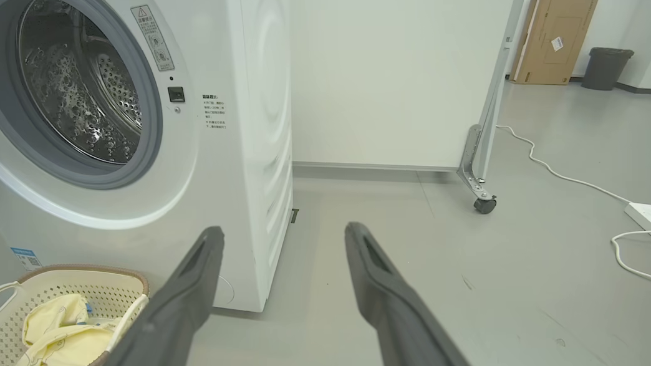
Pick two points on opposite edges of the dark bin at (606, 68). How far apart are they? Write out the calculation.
Real size ≈ 25.8 cm
Edge pixels: (587, 63), (621, 72)
Size in pixels = sqrt((621 - 587)^2 + (72 - 63)^2) = 35 px
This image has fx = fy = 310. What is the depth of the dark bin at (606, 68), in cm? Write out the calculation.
Distance from the camera = focal length * real size / size in pixels = 310 * 25.8 / 35 = 228.5 cm
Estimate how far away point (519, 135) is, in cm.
154.9
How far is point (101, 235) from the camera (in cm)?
59.8
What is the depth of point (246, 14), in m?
0.408
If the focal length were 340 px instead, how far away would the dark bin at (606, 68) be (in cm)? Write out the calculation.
Distance from the camera = focal length * real size / size in pixels = 340 * 25.8 / 35 = 250.6 cm
